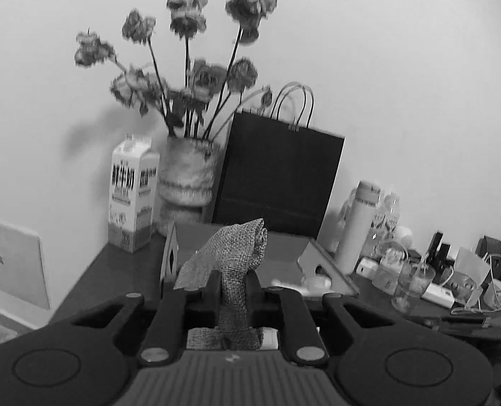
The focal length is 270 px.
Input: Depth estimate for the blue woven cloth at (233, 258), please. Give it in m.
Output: About 0.128 m from the camera.
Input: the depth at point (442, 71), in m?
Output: 0.640 m from the camera.
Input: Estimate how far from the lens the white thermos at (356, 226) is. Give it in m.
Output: That's 0.599 m.
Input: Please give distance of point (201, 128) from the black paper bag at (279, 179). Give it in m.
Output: Best guess: 0.203 m.
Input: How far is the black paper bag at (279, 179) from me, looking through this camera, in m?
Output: Somewhere near 0.589 m.
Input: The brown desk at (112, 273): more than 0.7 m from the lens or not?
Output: No
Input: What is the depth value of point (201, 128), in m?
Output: 0.521 m, roughly.
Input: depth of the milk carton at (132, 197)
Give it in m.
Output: I'd estimate 0.460 m.
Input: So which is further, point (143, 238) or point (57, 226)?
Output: I'd go with point (57, 226).
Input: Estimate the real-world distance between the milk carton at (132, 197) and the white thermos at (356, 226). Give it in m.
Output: Straight line: 0.496 m.
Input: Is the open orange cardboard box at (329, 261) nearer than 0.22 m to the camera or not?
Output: No
